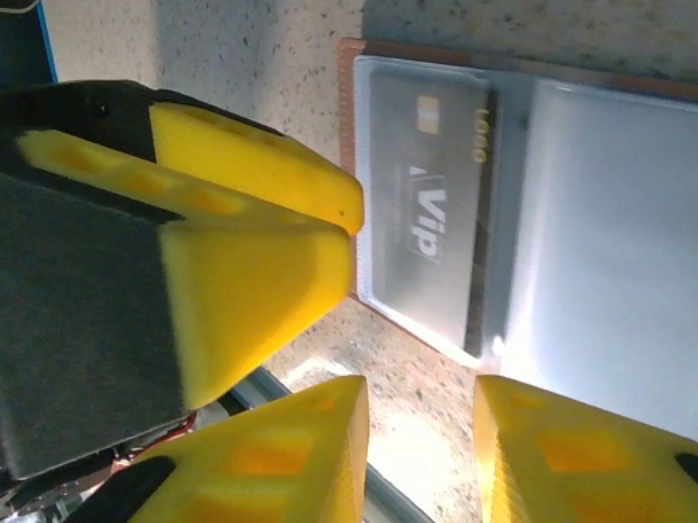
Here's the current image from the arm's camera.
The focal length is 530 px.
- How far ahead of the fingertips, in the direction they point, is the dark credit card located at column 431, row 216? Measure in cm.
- 7.9 centimetres
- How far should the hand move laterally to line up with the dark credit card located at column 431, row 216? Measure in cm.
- right: 0.4 centimetres
